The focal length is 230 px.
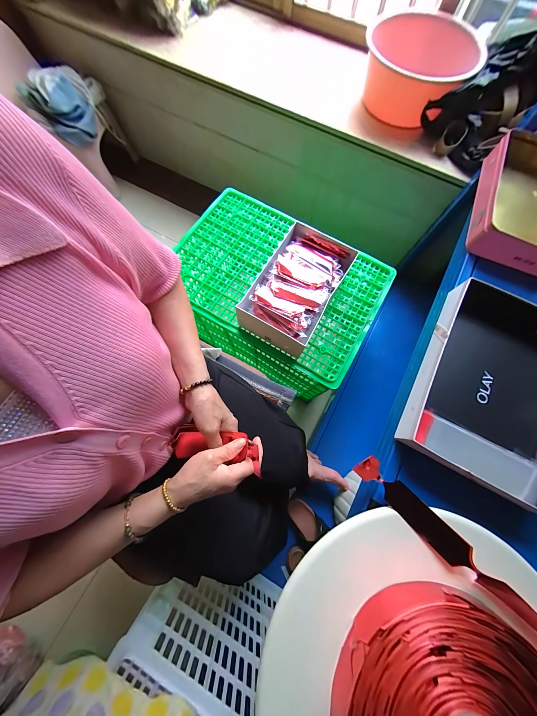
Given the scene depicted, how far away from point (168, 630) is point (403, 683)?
42.6 centimetres

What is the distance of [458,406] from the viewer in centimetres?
47.7

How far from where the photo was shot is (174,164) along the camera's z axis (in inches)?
53.45

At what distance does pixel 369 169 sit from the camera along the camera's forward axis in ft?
2.821

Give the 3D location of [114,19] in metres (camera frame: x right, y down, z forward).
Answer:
(-0.643, -1.415, 0.963)

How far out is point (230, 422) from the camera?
0.342 meters

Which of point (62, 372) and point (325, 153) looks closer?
point (62, 372)

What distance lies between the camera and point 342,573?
297mm

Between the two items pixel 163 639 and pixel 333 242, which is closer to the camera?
pixel 163 639

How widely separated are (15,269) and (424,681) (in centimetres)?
52.9

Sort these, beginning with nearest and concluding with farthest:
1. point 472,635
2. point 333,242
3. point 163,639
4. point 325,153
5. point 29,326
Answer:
point 29,326 → point 472,635 → point 163,639 → point 333,242 → point 325,153

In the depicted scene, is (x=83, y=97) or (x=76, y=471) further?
(x=83, y=97)

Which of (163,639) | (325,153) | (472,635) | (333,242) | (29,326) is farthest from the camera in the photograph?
(325,153)

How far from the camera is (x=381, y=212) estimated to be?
1.031 m

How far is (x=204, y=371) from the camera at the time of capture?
13.28 inches

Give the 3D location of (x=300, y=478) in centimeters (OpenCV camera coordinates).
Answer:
(6.6, 24.8, 47.4)

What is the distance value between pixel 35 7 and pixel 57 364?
6.497ft

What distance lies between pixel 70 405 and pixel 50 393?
0.016 m

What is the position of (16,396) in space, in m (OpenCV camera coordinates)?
(-0.176, 0.027, 0.161)

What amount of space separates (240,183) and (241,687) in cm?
173.5

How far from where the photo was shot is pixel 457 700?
24.2 centimetres

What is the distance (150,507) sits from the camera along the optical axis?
0.279m

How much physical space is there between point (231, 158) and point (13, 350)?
4.550 feet
